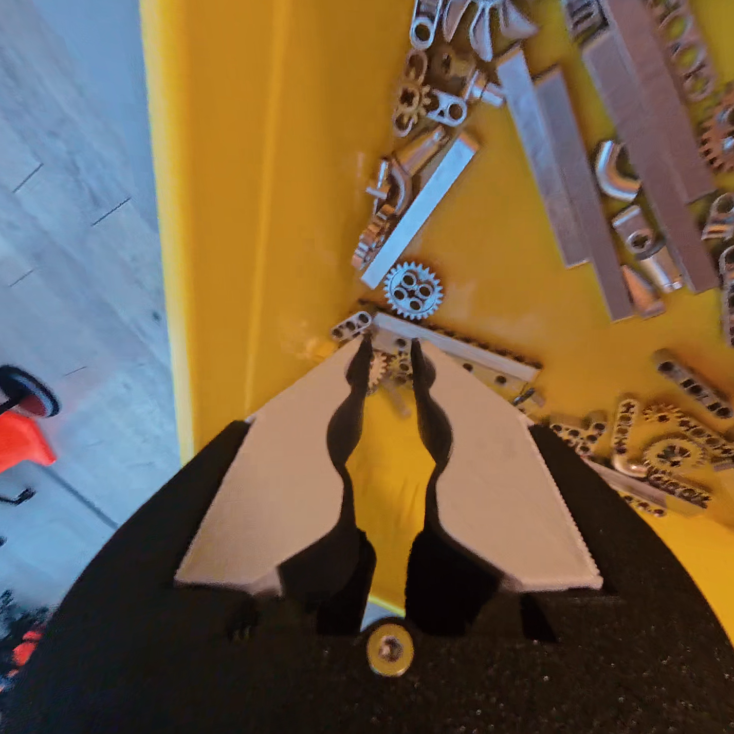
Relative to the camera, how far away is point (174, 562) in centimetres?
6.7

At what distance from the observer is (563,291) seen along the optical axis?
0.156 metres

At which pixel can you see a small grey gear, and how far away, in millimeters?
[413,290], 175 millimeters

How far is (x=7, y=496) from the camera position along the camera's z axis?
249.6cm

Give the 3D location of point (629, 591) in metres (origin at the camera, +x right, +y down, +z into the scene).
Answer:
(0.040, 0.034, 0.058)

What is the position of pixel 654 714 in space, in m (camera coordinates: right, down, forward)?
(0.033, 0.039, 0.042)

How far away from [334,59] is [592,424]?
0.165m

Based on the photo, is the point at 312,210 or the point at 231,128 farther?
the point at 312,210

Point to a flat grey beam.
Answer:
(465, 353)

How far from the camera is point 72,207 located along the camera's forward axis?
1.107 meters

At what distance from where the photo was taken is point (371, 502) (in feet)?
0.541

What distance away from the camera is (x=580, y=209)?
0.441 feet

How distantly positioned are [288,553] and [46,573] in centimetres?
441.4

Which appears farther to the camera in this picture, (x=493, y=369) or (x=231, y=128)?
(x=493, y=369)

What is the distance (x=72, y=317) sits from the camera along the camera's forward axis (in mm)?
1363

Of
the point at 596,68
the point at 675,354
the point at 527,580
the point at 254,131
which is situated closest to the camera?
the point at 527,580

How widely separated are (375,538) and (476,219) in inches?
4.96

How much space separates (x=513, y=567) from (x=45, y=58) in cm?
123.7

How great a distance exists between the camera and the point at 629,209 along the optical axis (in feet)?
0.426
